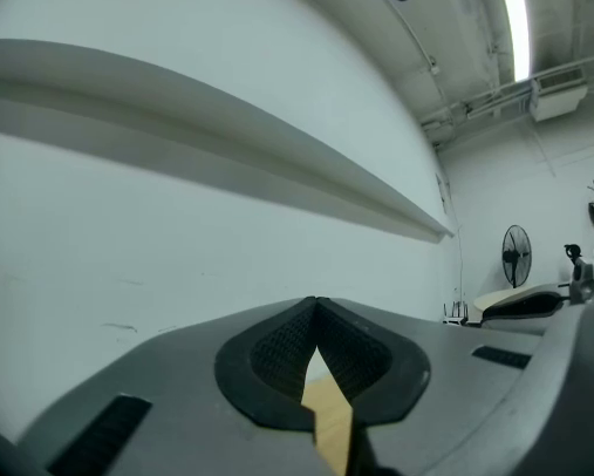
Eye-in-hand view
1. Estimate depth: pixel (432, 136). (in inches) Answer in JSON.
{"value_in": 91.3}
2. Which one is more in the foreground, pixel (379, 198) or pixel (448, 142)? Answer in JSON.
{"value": "pixel (379, 198)"}
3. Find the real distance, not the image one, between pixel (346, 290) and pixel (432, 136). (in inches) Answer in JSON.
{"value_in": 133.8}
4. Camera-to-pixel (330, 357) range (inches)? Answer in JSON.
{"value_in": 3.8}
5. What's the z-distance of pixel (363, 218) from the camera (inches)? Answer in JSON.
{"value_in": 32.4}
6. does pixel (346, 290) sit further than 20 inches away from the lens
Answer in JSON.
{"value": true}
